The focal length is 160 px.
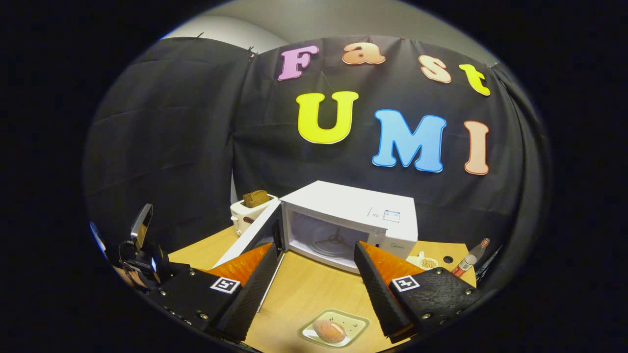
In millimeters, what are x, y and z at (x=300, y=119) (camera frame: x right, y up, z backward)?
(-79, 357, -761)

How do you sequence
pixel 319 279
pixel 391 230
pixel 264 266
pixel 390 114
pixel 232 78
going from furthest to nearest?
pixel 232 78, pixel 390 114, pixel 319 279, pixel 391 230, pixel 264 266

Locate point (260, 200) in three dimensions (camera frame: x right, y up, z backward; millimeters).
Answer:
(-223, -97, -610)

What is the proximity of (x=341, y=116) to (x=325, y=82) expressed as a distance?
25.2 centimetres

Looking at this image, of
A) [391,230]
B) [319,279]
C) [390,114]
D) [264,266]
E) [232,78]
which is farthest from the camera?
[232,78]

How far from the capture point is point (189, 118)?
70.8 centimetres

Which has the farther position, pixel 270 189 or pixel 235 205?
pixel 270 189

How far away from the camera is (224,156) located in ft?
2.755

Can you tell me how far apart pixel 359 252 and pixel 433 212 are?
707 millimetres

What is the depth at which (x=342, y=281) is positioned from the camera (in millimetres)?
380

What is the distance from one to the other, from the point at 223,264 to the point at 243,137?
902 millimetres

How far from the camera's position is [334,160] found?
2.469ft

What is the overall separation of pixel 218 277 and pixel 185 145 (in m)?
1.152

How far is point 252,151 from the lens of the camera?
2.786 feet

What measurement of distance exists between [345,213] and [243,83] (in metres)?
1.072

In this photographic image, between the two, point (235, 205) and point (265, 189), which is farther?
point (265, 189)

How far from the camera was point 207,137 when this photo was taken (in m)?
0.803

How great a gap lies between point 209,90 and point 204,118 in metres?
0.247

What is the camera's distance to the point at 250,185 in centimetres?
89.5

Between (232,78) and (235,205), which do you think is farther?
(232,78)

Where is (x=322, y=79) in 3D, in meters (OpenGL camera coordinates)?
(0.037, 0.611, -0.672)

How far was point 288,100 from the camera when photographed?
0.766 metres

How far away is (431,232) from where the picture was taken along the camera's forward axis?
0.592 meters
